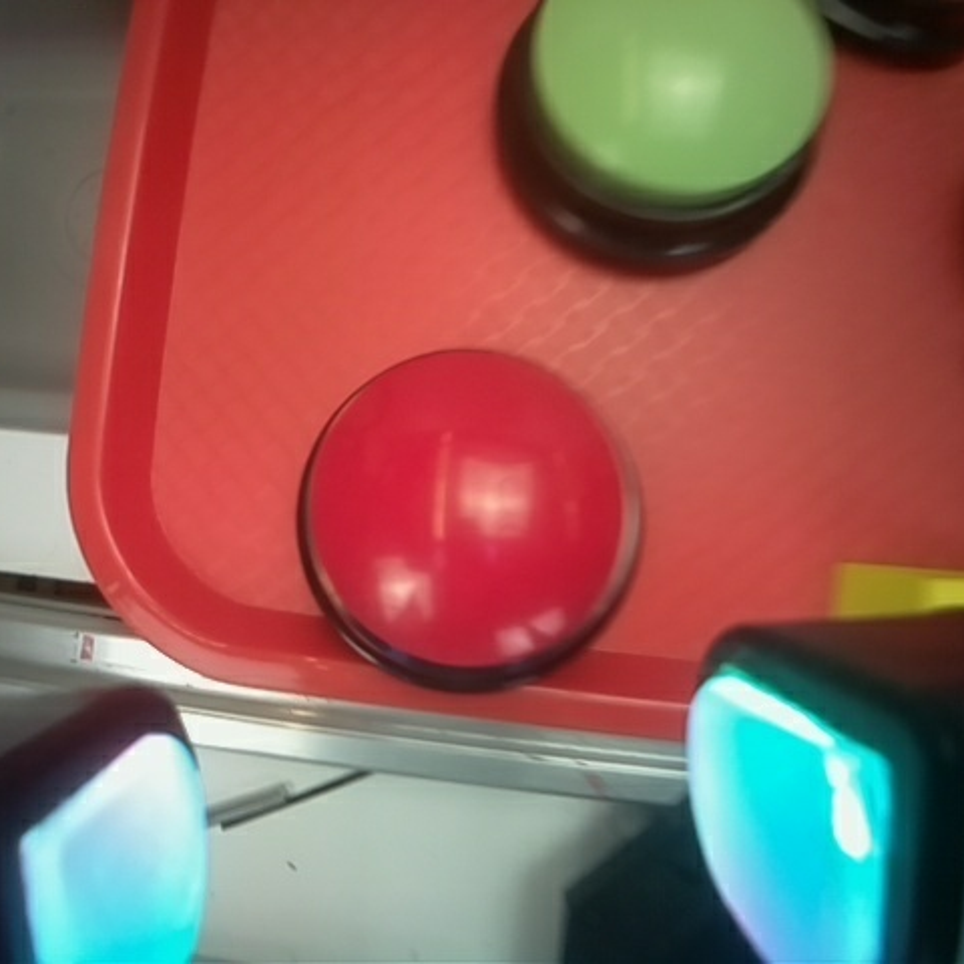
In terms of distance to the camera, between the tray and the red button the larger belongs to the tray.
The width of the red button is 0.07 m.
The distance of the tray at (248, 302) from the red button at (466, 513) is about 0.09 m.
